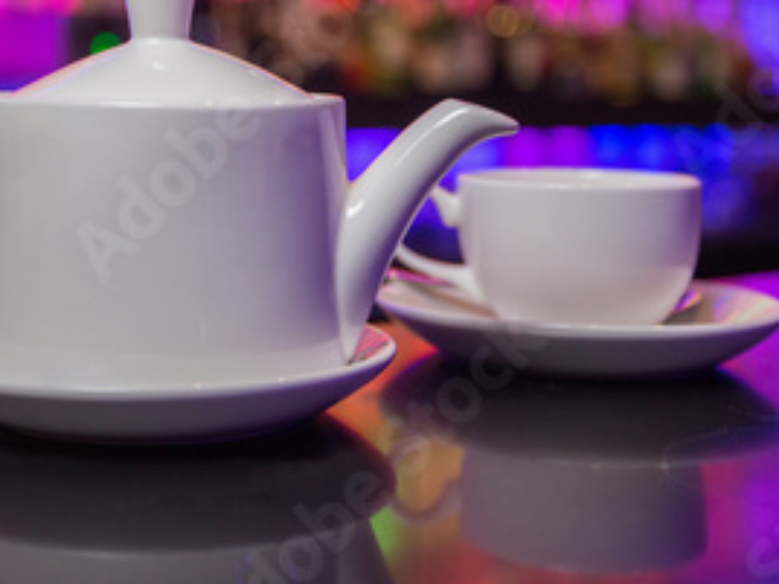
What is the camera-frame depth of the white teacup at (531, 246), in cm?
51.4
